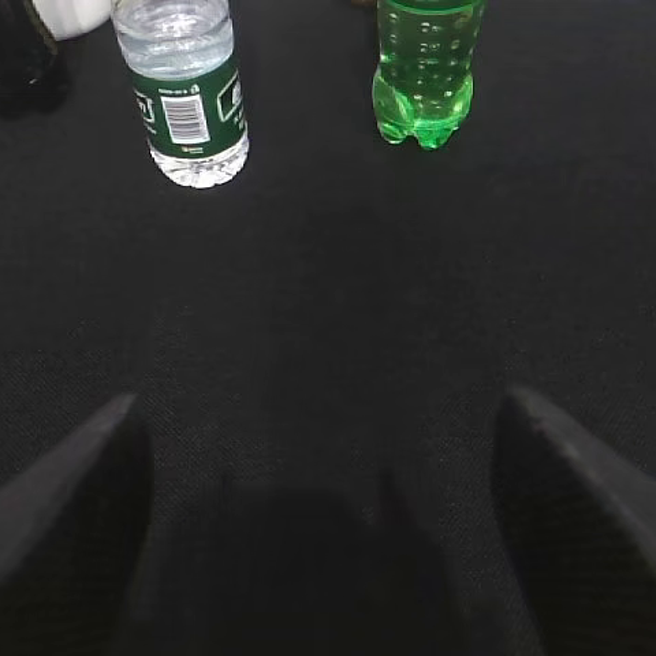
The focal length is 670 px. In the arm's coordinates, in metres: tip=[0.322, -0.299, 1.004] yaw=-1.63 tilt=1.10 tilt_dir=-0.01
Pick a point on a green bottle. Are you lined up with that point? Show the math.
Green bottle: at (428, 70)
Spot straight below the gripper: (358, 640)
Offset right in the picture ≈ 0.052 m
Offset up in the picture ≈ 0.275 m
Picture right, in the arm's axes = (cos(yaw), sin(yaw)) = (cos(-1.63), sin(-1.63)) = (-0.059, -0.998)
Picture up, in the arm's axes = (-sin(yaw), cos(yaw)) = (0.998, -0.059)
Move = offset right · picture right + offset up · picture up = 0.052 · (-0.059, -0.998) + 0.275 · (0.998, -0.059) = (0.271, -0.068) m
New position = tip + move = (0.322, -0.299) + (0.271, -0.068) = (0.593, -0.367) m
Distance to move = √(0.271² + (-0.068)²) = 0.279 m
Lined up (within 0.02 m)? 0.279 ≥ 0.02, so no
